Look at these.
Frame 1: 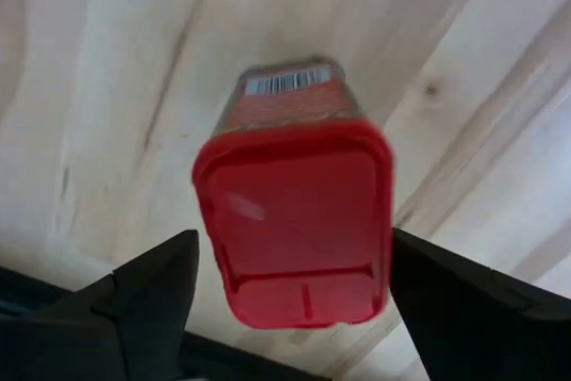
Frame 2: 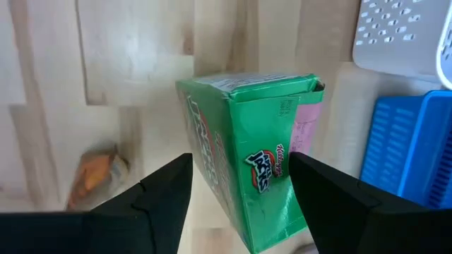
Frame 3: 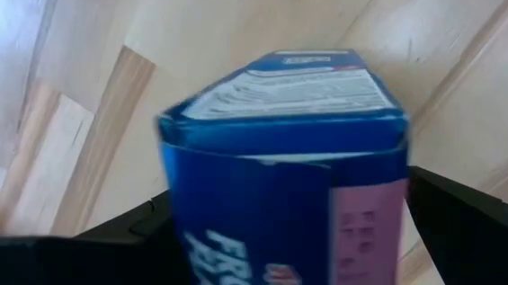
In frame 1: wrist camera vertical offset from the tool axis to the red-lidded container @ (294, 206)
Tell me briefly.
Around 0.9 inches up, I think.
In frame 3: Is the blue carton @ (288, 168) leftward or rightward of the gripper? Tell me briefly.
My answer: left.
